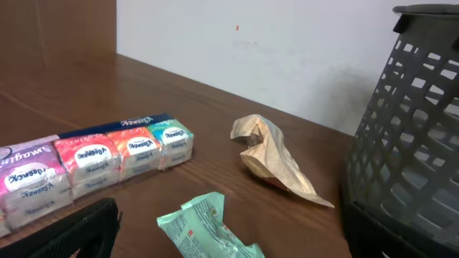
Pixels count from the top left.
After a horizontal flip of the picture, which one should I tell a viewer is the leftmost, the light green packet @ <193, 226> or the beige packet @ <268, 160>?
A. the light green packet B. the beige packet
B.
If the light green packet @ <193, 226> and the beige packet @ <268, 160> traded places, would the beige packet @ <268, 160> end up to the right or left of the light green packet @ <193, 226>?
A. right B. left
B.
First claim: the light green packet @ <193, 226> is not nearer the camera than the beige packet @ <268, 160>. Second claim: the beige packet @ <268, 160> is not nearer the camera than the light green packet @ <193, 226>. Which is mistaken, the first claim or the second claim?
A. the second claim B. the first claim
B.
